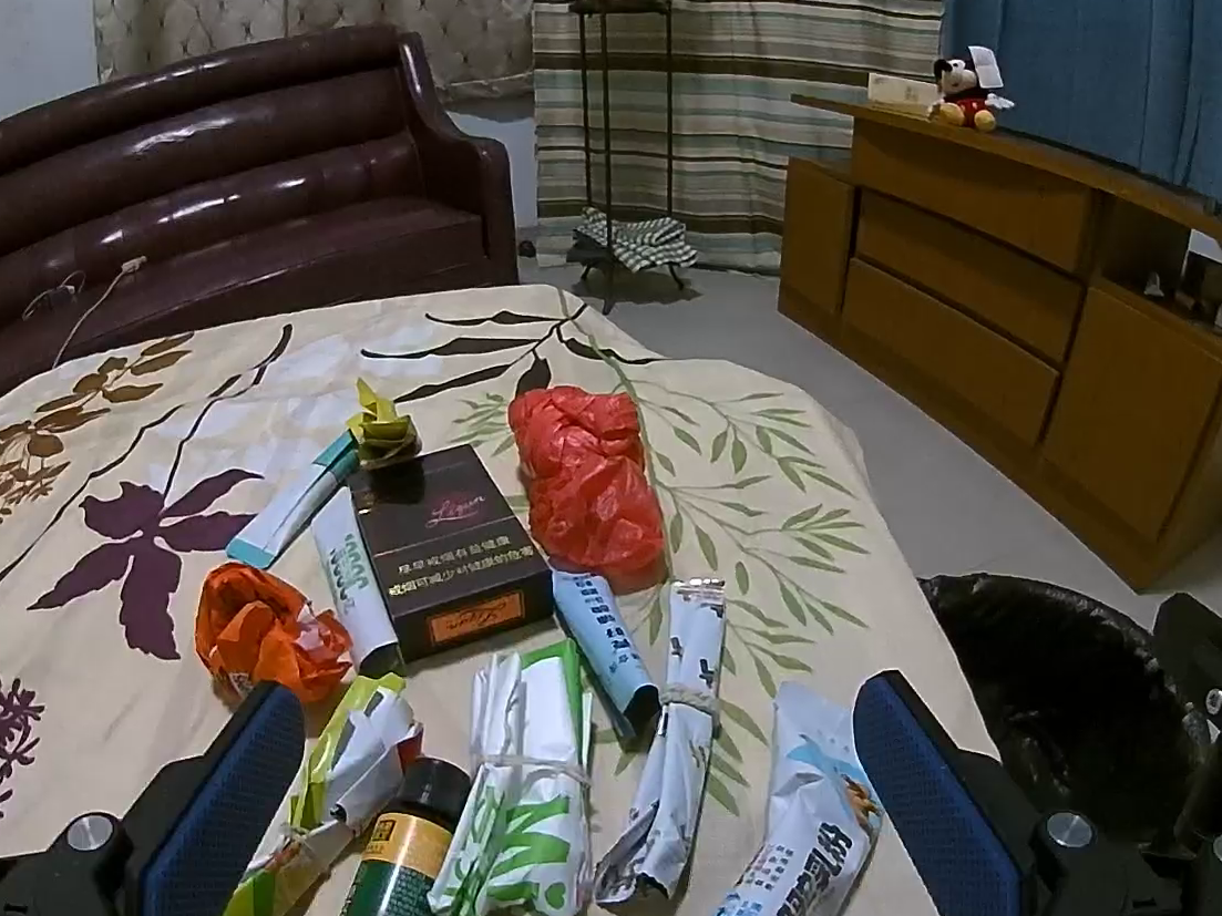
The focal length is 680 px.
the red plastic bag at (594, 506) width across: 2 inches.
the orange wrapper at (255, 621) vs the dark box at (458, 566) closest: The orange wrapper.
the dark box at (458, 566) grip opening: 2 inches.
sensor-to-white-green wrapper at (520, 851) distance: 6 inches.
